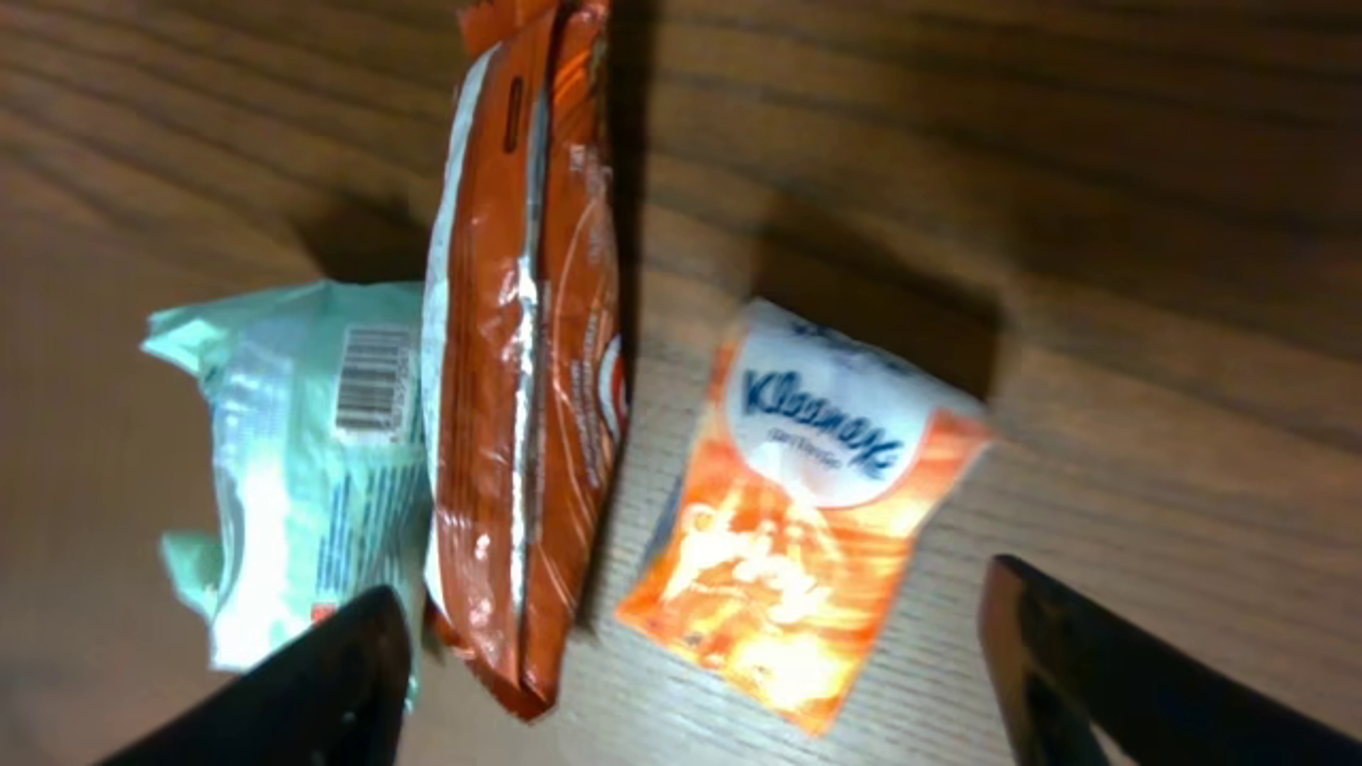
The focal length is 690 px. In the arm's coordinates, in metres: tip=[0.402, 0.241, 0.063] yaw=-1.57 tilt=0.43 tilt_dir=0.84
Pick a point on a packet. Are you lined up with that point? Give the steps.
Packet: at (839, 439)
Spot straight below the gripper: (738, 540)
Error right in the picture ≈ 0.017 m
Error up in the picture ≈ 0.021 m
Picture right, in the arm's axes = (cos(yaw), sin(yaw)) = (cos(-1.57), sin(-1.57)) = (0.001, -1.000)
Picture up, in the arm's axes = (-sin(yaw), cos(yaw)) = (1.000, 0.001)
Move = error right * picture right + error up * picture up = 0.017 * (0.001, -1.000) + 0.021 * (1.000, 0.001) = (0.021, -0.017) m
New position = tip + move = (0.402, 0.241) + (0.021, -0.017) = (0.423, 0.224) m
Length of the move = sqrt(0.021^2 + (-0.017)^2) = 0.027 m
Lined up (within 0.02 m)? 0.027 >= 0.02, so no
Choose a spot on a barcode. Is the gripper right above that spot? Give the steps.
Barcode: at (375, 360)
Spot straight below the gripper: (738, 540)
Error right in the picture ≈ -0.084 m
Error up in the picture ≈ 0.030 m
Picture right, in the arm's axes = (cos(yaw), sin(yaw)) = (cos(-1.57), sin(-1.57)) = (0.001, -1.000)
Picture up, in the arm's axes = (-sin(yaw), cos(yaw)) = (1.000, 0.001)
Move = error right * picture right + error up * picture up = -0.084 * (0.001, -1.000) + 0.030 * (1.000, 0.001) = (0.030, 0.084) m
New position = tip + move = (0.402, 0.241) + (0.030, 0.084) = (0.432, 0.325) m
Length of the move = sqrt(0.030^2 + 0.084^2) = 0.089 m
Lined up (within 0.02 m)? 0.089 >= 0.02, so no
